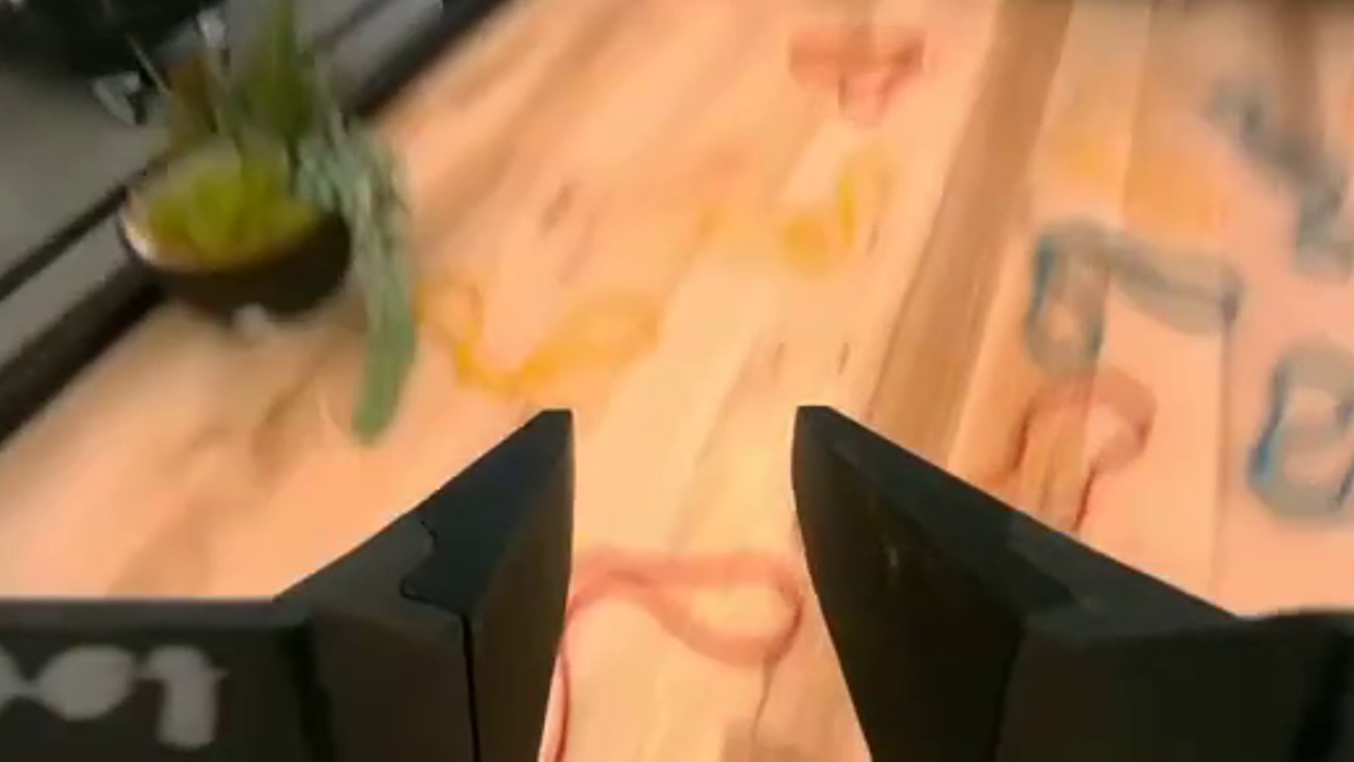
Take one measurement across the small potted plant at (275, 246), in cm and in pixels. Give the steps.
Physical size ~ 10.9 cm
Edge pixels: (182, 303), (396, 172)
Size in the image = sqrt((396 - 182)**2 + (303 - 172)**2) = 251 px
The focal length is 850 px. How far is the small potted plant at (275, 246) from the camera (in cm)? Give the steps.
Depth = focal length * physical size / size in the image = 850 * 10.9 / 251 = 36.9 cm
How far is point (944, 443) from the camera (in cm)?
32.4
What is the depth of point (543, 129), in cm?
49.1
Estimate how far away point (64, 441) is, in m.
0.357
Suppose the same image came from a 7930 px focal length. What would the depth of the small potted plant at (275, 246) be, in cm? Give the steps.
Depth = focal length * physical size / size in the image = 7930 * 10.9 / 251 = 344.4 cm
